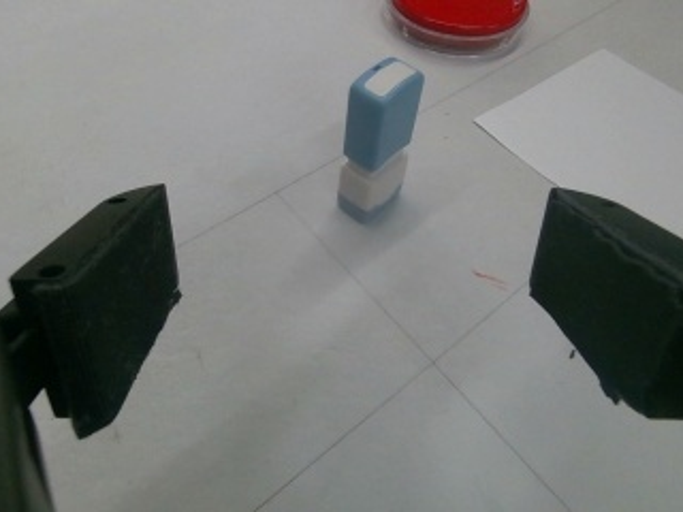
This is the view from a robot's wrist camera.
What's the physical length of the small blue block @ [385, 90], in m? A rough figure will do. I'd guess 0.04 m.
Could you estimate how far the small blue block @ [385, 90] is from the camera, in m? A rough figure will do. Close to 0.14 m.
